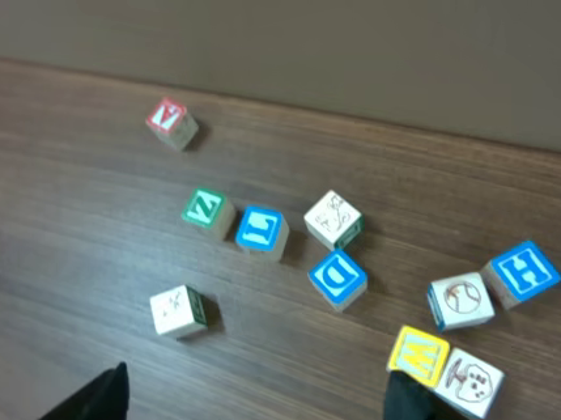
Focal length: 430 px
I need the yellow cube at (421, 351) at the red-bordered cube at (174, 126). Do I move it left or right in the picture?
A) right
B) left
B
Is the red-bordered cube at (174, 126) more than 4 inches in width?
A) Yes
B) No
B
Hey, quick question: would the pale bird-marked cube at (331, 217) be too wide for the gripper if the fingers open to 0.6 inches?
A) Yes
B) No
A
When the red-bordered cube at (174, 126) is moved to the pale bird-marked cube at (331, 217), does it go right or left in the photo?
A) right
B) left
A
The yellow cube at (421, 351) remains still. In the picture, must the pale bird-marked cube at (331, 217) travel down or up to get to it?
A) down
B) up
A
